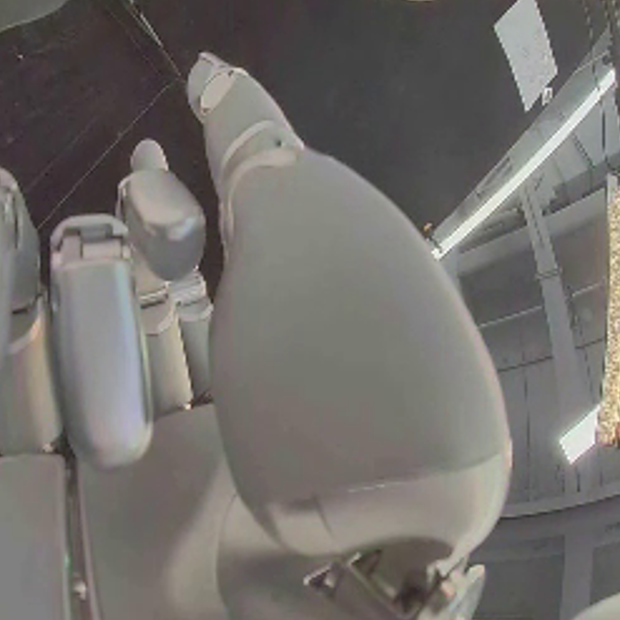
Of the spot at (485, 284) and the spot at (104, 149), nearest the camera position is the spot at (104, 149).
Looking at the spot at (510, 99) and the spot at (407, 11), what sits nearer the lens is the spot at (407, 11).
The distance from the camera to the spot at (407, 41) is 96.9 centimetres.
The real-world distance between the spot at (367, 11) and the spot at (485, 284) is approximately 281.8 centimetres.
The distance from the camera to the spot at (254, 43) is 92.7 centimetres.
